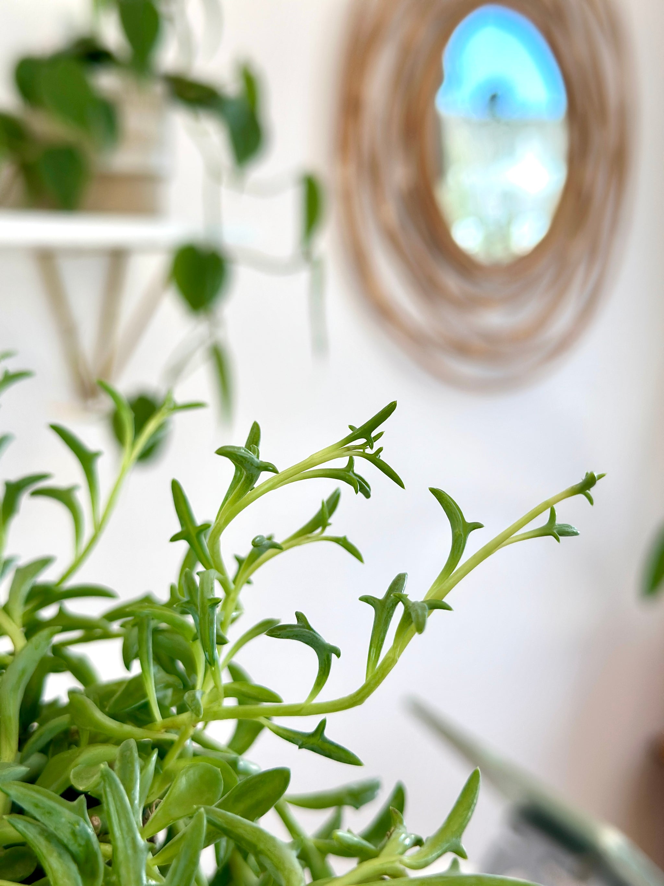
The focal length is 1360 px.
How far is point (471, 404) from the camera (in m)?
1.77
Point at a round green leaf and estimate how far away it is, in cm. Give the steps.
Location: (199, 275)
Endpoints: (192, 245), (205, 310)
Apparent size = sqrt((205 - 192)**2 + (310 - 245)**2) = 66 px
Physical size ~ 6.6 cm
Distance = focal length * physical size / apparent size = 1360 * 6.6 / 66 = 136.0 cm
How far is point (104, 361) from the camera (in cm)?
142.0
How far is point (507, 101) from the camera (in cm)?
177.6
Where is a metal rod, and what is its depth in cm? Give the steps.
Location: (65, 323)
Endpoints: (41, 249), (88, 398)
Apparent size = sqrt((88 - 41)**2 + (398 - 249)**2) = 156 px
Physical size ~ 15.8 cm
Distance = focal length * physical size / apparent size = 1360 * 15.8 / 156 = 137.7 cm
